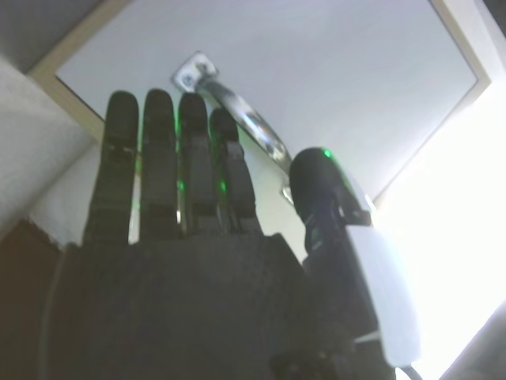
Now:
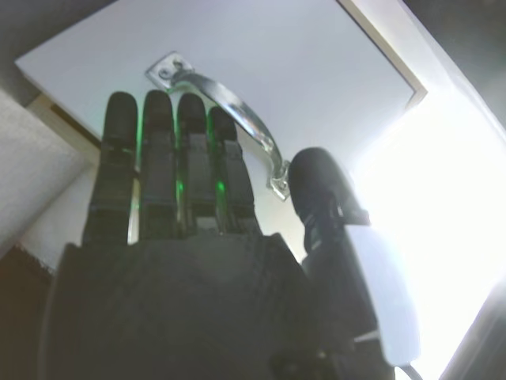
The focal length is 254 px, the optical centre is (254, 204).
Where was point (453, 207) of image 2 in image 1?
[483, 206]
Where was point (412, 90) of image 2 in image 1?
[475, 79]
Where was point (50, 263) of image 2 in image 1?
[59, 238]
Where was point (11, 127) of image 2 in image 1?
[10, 97]
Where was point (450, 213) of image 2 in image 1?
[478, 212]
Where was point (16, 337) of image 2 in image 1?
[28, 302]
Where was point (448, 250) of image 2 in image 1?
[471, 250]
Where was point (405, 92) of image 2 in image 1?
[466, 80]
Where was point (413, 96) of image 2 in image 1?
[475, 87]
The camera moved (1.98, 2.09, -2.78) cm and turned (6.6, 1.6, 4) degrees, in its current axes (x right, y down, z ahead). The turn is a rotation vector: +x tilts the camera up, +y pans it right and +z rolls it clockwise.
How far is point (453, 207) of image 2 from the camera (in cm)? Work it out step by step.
Same point in image 1: (483, 206)
Lens distortion: too large to triangulate
Depth ≈ 50.5 cm
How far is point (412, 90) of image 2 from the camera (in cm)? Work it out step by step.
Same point in image 1: (475, 79)
Lens distortion: too large to triangulate
Depth ≈ 27.8 cm
